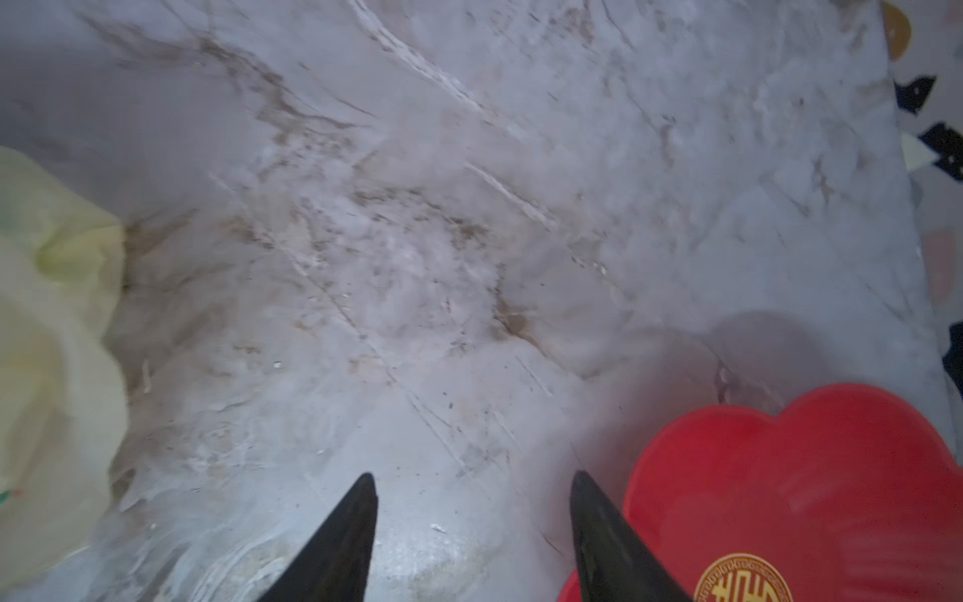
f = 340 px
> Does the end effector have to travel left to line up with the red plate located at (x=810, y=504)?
No.
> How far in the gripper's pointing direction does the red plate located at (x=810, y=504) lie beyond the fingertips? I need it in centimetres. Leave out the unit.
6.3
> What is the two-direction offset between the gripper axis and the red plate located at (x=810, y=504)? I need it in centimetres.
right by 19.3, down by 9.8
